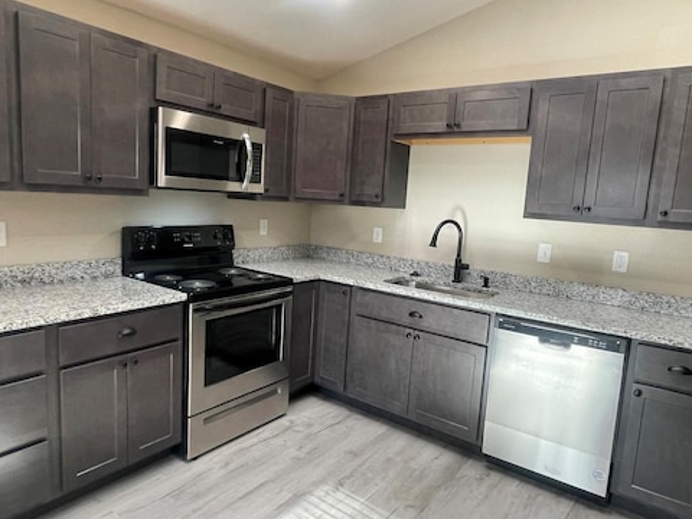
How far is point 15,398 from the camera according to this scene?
5.90 feet

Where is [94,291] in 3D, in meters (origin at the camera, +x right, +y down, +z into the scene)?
(-1.28, 0.17, 2.28)

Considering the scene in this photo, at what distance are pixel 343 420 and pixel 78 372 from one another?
172 centimetres

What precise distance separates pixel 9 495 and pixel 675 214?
3259mm

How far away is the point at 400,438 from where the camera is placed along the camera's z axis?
2878 millimetres

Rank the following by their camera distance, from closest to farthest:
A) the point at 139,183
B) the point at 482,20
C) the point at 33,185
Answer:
1. the point at 33,185
2. the point at 139,183
3. the point at 482,20

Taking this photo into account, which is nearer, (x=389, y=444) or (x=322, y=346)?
(x=389, y=444)

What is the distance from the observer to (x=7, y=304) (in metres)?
1.96

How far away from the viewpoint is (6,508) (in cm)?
181

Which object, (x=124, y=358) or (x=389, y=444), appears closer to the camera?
(x=124, y=358)

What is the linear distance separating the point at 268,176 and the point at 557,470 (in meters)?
2.52

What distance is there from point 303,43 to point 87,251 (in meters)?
2.06

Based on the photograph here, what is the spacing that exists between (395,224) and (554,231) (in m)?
1.18

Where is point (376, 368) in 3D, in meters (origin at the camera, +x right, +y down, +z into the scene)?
(0.21, 0.74, 3.03)

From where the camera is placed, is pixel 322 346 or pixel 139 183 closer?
pixel 139 183

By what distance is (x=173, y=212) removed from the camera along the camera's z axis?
2972 mm

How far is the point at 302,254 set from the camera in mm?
4026

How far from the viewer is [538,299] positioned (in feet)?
9.05

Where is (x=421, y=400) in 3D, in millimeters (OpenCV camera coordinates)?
(478, 890, 2838)

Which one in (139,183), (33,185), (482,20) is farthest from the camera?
(482,20)

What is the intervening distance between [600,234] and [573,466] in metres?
1.33

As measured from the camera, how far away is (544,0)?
2.83 m

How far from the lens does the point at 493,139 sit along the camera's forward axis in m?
2.88
